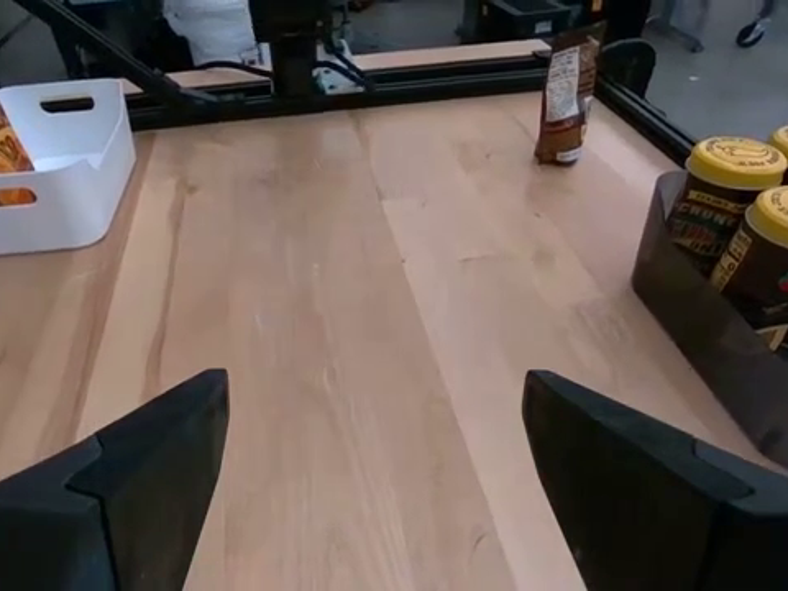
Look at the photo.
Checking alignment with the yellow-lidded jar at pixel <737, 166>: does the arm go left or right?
right
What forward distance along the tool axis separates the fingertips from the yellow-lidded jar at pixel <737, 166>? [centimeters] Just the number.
22.0
